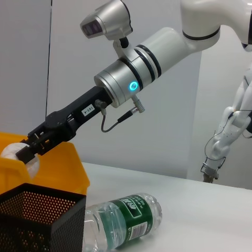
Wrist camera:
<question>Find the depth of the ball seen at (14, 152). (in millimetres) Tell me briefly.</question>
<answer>Around 444 millimeters.</answer>
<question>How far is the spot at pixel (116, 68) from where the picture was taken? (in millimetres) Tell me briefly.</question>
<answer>Approximately 503 millimeters.</answer>
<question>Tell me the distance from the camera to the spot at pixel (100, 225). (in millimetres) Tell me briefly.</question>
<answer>Around 391 millimeters.</answer>
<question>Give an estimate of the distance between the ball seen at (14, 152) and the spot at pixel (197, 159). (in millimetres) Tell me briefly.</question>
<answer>Estimated: 2338 millimeters.</answer>
